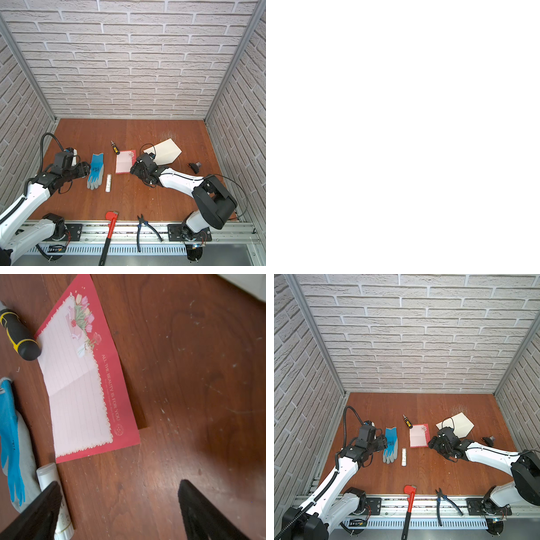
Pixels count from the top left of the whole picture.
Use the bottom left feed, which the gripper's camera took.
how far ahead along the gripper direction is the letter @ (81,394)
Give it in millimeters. Roughly 98 mm ahead of the tips.
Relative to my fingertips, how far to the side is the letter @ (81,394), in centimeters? About 4.2 cm left.
